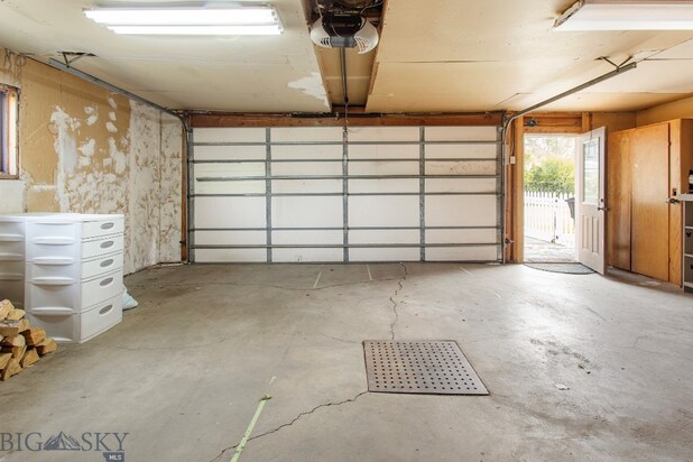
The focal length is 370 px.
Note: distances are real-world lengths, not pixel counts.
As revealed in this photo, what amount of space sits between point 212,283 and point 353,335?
9.23 feet

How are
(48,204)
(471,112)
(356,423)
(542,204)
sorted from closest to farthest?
1. (356,423)
2. (48,204)
3. (471,112)
4. (542,204)

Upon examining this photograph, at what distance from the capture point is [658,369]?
2514 mm

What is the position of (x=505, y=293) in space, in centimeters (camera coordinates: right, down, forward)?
(197, 77, 456)

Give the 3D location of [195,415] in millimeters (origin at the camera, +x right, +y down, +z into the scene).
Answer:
(-821, 1005, 2015)

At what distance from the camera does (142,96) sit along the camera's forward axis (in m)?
5.60

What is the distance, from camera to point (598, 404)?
2095 mm

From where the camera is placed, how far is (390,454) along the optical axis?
1.69 metres

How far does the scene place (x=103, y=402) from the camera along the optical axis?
2160 mm

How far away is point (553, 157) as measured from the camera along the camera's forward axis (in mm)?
18808

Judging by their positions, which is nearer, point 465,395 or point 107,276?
point 465,395

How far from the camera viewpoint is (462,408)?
6.76 ft

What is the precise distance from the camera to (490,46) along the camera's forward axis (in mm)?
3583

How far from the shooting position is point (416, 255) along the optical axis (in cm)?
676

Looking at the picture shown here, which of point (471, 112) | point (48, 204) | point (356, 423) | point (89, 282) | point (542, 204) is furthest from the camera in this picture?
point (542, 204)

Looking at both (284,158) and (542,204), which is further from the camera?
(542,204)

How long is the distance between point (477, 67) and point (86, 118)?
15.8 feet

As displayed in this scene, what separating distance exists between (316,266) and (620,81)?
5.14 m

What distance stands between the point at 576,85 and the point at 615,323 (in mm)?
3272

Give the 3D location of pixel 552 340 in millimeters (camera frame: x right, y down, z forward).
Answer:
(1720, 914, 3058)

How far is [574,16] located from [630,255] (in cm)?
452

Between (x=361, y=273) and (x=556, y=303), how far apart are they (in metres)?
2.74

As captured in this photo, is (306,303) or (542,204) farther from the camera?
(542,204)
